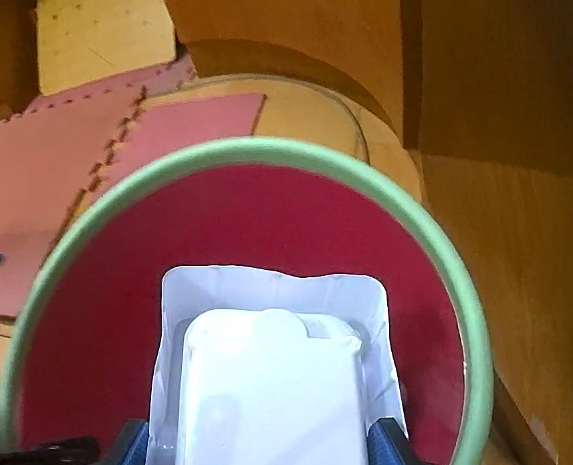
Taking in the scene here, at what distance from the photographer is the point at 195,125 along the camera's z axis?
69.5 cm

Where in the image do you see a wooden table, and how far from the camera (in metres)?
(565,272), 0.292 metres

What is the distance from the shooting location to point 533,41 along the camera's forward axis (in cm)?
26.3

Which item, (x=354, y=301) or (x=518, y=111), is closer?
(x=354, y=301)

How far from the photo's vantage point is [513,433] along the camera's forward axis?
0.268 meters

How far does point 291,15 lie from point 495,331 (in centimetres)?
49.8

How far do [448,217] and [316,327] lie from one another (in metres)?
0.250

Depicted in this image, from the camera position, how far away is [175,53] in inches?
34.79

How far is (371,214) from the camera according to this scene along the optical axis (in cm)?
20.8

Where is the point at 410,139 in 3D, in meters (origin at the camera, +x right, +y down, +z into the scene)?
(0.125, -0.098, 0.402)

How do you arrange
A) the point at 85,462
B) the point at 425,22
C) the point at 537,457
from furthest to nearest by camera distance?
the point at 425,22 → the point at 537,457 → the point at 85,462

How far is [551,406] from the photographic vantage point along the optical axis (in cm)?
23.1

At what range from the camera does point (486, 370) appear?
0.460 ft

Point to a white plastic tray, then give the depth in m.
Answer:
[271,437], 0.100 m

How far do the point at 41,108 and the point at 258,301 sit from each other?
106.6 centimetres

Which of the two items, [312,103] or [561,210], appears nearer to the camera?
[561,210]

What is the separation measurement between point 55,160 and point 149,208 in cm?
64.8

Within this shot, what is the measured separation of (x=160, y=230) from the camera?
0.241 metres

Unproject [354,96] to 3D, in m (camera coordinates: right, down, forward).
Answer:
(0.113, -0.232, 0.661)
